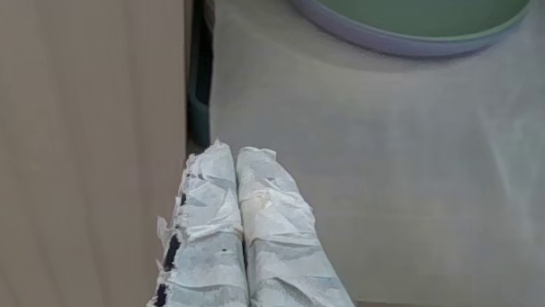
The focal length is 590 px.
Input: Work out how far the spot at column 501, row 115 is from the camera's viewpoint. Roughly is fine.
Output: 42 cm.
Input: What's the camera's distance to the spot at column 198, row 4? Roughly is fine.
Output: 44 cm.
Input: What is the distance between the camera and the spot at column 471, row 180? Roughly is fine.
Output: 43 cm.
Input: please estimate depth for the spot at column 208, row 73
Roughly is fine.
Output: 41 cm.
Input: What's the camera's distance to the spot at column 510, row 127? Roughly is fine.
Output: 42 cm.
